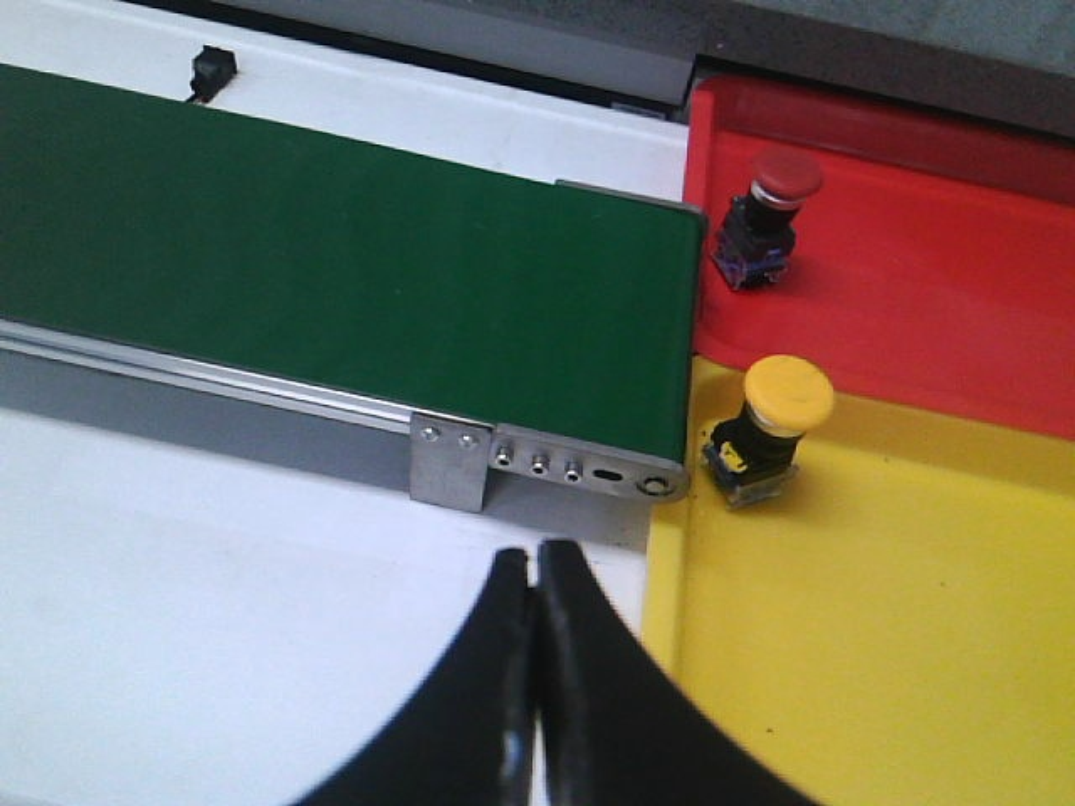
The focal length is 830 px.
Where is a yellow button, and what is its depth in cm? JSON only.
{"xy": [776, 418], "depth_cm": 33.9}
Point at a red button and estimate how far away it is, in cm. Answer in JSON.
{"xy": [773, 197], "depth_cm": 43.1}
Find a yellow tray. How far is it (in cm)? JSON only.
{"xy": [891, 672], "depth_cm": 35.5}
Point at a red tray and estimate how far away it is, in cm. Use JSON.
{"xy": [941, 269], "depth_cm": 51.1}
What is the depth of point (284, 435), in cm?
39.3
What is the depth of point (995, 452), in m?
0.411
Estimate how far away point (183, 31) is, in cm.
56.7
